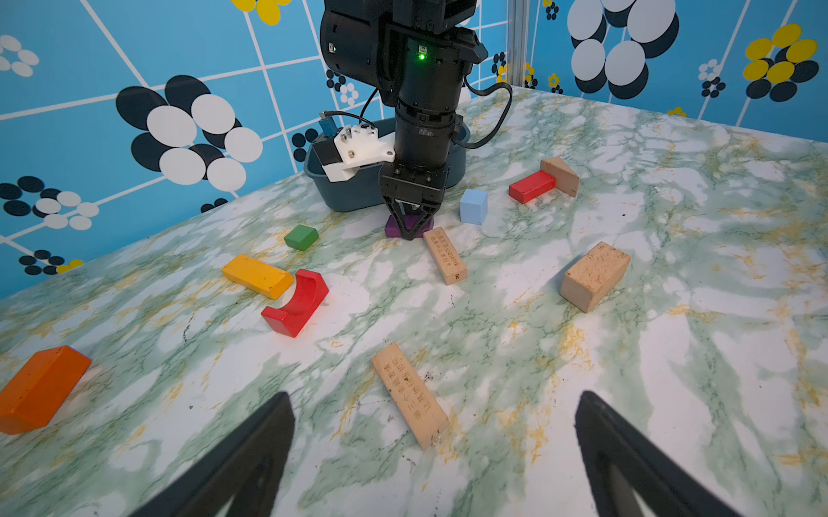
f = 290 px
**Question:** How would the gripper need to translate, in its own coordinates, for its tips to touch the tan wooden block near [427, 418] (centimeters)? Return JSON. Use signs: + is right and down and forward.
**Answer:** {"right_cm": -0.1, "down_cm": 10.9, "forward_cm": 6.8}

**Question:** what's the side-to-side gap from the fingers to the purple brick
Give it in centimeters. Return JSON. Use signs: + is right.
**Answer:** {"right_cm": -4.5}

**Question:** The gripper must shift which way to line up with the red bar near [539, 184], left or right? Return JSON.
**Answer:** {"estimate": "right"}

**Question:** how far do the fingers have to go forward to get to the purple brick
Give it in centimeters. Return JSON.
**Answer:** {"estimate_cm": 27.8}

